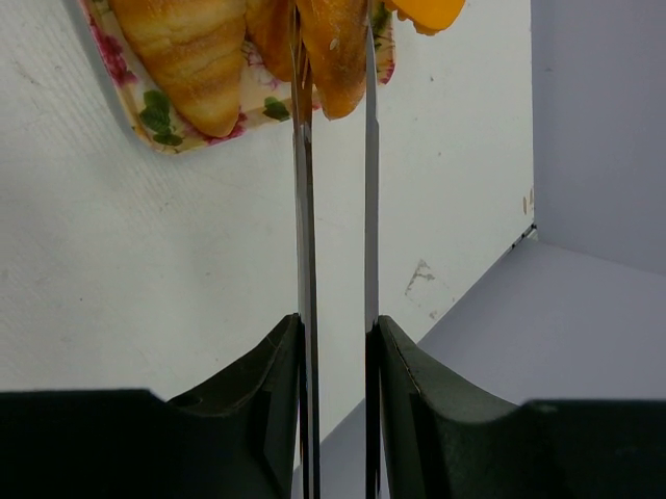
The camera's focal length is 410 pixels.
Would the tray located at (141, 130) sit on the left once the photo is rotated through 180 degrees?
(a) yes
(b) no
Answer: (b)
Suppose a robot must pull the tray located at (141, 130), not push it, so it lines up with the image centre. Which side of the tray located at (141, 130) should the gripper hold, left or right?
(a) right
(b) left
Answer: (a)
